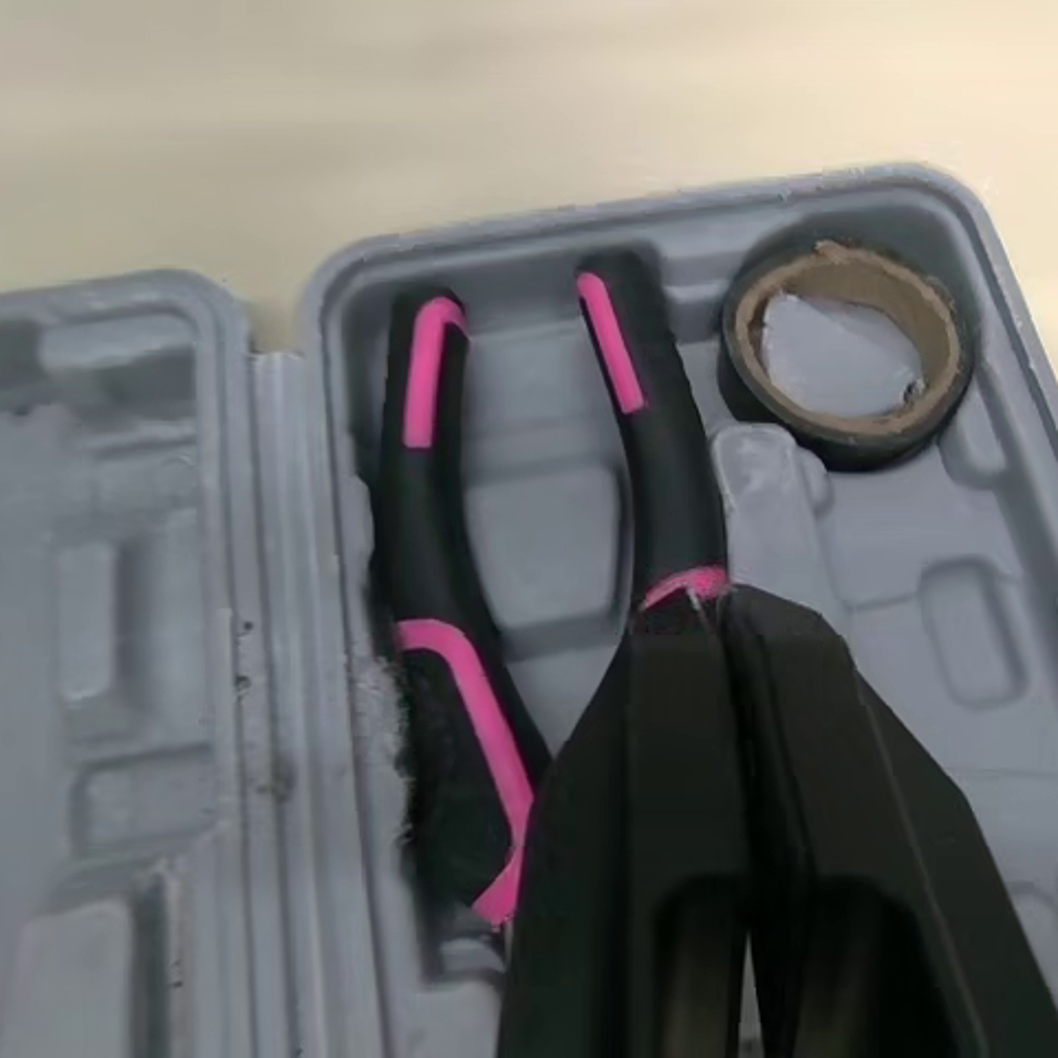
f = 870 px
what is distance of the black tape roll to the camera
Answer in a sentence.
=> It's roughly 156 mm from the lens.
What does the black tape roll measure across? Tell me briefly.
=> The black tape roll: about 44 mm.
